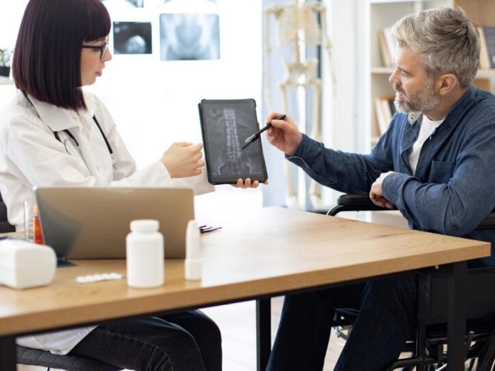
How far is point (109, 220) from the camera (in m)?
1.70
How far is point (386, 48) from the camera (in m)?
4.77
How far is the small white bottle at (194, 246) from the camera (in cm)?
157.4
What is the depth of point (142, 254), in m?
1.51
